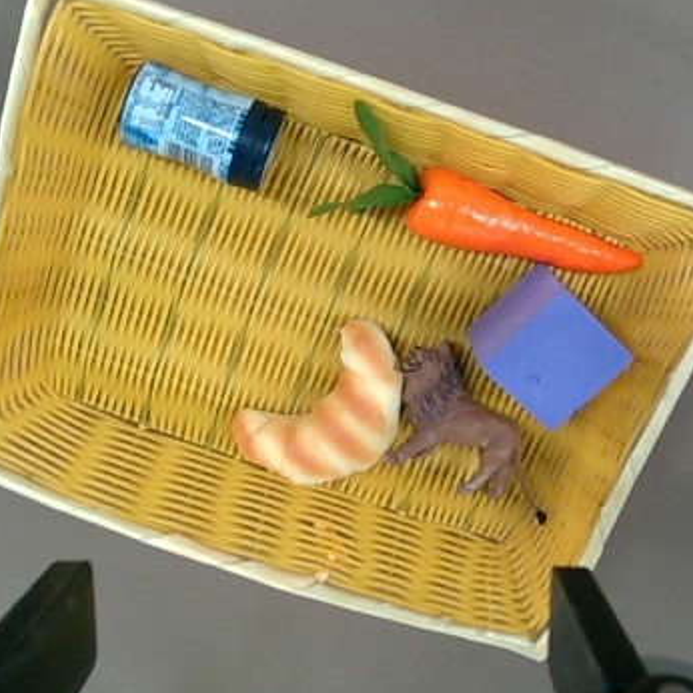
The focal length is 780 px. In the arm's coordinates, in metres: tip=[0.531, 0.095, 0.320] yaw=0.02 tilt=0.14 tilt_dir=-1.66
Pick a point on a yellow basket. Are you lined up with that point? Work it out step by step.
Yellow basket: at (147, 299)
Where the gripper would land: (366, 269)
Offset right in the image ≈ -0.134 m
Offset up in the image ≈ -0.018 m
Image right, in the arm's axes = (cos(yaw), sin(yaw)) = (cos(0.02), sin(0.02)) = (1.000, 0.020)
Image up, in the arm's axes = (-sin(yaw), cos(yaw)) = (-0.020, 1.000)
Move = offset right · image right + offset up · image up = -0.134 · (1.000, 0.020) + (-0.018) · (-0.020, 1.000) = (-0.134, -0.021) m
Target = tip + move = (0.531, 0.095) + (-0.134, -0.021) = (0.397, 0.074) m
Distance to move = √((-0.134)² + (-0.021)²) = 0.136 m
Lined up (within 0.02 m)? 0.136 ≥ 0.02, so no
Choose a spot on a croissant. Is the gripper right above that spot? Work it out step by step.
Croissant: at (343, 437)
Where the gripper would land: (366, 269)
Offset right in the image ≈ -0.014 m
Offset up in the image ≈ -0.095 m
Image right, in the arm's axes = (cos(yaw), sin(yaw)) = (cos(0.02), sin(0.02)) = (1.000, 0.020)
Image up, in the arm's axes = (-sin(yaw), cos(yaw)) = (-0.020, 1.000)
Move = offset right · image right + offset up · image up = -0.014 · (1.000, 0.020) + (-0.095) · (-0.020, 1.000) = (-0.012, -0.095) m
Target = tip + move = (0.531, 0.095) + (-0.012, -0.095) = (0.519, 0.000) m
Distance to move = √((-0.012)² + (-0.095)²) = 0.096 m
Lined up (within 0.02 m)? 0.096 ≥ 0.02, so no
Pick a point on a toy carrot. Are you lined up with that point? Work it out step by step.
Toy carrot: at (459, 213)
Where the gripper would land: (366, 269)
Offset right in the image ≈ 0.053 m
Offset up in the image ≈ 0.039 m
Image right, in the arm's axes = (cos(yaw), sin(yaw)) = (cos(0.02), sin(0.02)) = (1.000, 0.020)
Image up, in the arm's axes = (-sin(yaw), cos(yaw)) = (-0.020, 1.000)
Move = offset right · image right + offset up · image up = 0.053 · (1.000, 0.020) + 0.039 · (-0.020, 1.000) = (0.052, 0.040) m
Target = tip + move = (0.531, 0.095) + (0.052, 0.040) = (0.583, 0.135) m
Distance to move = √(0.052² + 0.040²) = 0.066 m
Lined up (within 0.02 m)? 0.066 ≥ 0.02, so no
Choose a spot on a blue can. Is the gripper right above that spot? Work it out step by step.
Blue can: at (213, 129)
Where the gripper would land: (366, 269)
Offset right in the image ≈ -0.076 m
Offset up in the image ≈ 0.086 m
Image right, in the arm's axes = (cos(yaw), sin(yaw)) = (cos(0.02), sin(0.02)) = (1.000, 0.020)
Image up, in the arm's axes = (-sin(yaw), cos(yaw)) = (-0.020, 1.000)
Move = offset right · image right + offset up · image up = -0.076 · (1.000, 0.020) + 0.086 · (-0.020, 1.000) = (-0.078, 0.084) m
Target = tip + move = (0.531, 0.095) + (-0.078, 0.084) = (0.453, 0.179) m
Distance to move = √((-0.078)² + 0.084²) = 0.115 m
Lined up (within 0.02 m)? 0.115 ≥ 0.02, so no
